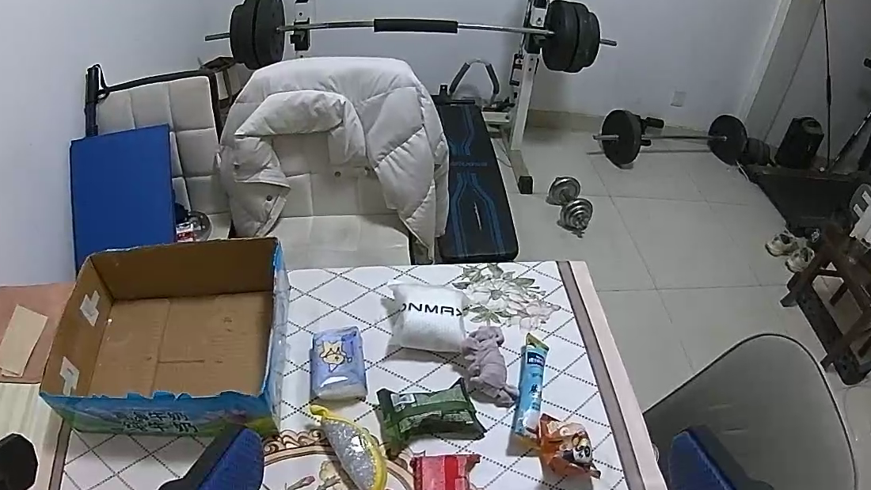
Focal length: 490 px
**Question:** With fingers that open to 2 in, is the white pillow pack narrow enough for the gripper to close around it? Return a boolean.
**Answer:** false

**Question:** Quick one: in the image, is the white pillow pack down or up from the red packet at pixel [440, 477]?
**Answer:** up

